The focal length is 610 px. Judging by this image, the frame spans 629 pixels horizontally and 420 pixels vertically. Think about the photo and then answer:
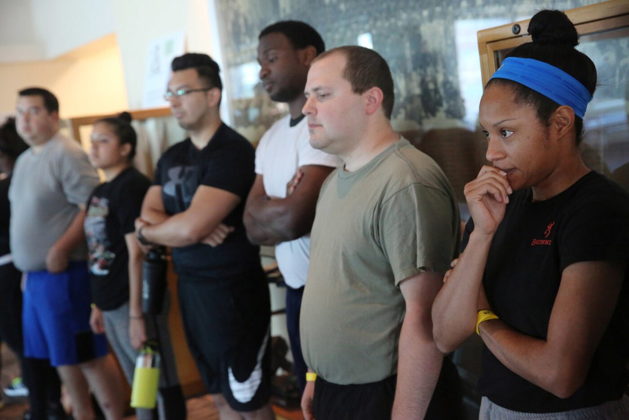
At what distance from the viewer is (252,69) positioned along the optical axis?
3.18m

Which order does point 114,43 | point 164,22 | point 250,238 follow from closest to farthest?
point 250,238
point 164,22
point 114,43

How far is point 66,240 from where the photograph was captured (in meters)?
3.16

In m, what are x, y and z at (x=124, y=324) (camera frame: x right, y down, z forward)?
(-0.88, 0.53, 2.84)

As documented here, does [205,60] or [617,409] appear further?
[205,60]

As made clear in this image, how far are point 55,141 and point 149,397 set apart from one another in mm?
1603

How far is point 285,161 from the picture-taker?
2098mm

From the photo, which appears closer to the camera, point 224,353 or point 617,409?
point 617,409

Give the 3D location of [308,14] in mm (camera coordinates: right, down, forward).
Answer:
(-26, -844, 2633)

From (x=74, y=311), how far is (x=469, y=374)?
2.09 m

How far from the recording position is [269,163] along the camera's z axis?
2168mm

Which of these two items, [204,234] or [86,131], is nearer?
[204,234]

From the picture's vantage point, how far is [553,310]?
3.46 ft

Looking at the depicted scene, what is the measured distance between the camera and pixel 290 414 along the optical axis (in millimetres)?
3094

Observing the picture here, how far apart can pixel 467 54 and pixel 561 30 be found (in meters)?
0.76

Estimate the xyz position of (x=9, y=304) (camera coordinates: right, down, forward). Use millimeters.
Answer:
(-1778, 549, 3561)

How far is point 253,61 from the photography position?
3.16 metres

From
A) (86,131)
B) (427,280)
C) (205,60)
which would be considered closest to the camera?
(427,280)

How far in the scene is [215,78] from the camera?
2.47 metres

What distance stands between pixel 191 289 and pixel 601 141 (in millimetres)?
1533

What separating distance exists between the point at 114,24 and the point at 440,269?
3972 millimetres

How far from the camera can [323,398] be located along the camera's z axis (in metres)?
1.63

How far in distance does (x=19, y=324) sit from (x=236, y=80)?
190 cm
